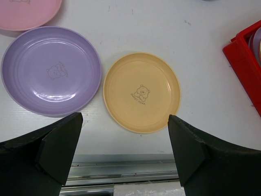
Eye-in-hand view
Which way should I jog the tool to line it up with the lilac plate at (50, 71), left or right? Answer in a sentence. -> Relative to the end effector, the lilac plate at (50, 71) falls on the left.
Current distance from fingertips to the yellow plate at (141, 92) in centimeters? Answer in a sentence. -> Measured from the fingertips, the yellow plate at (141, 92) is 26.2 cm away.
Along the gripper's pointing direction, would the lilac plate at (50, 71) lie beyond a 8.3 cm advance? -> Yes
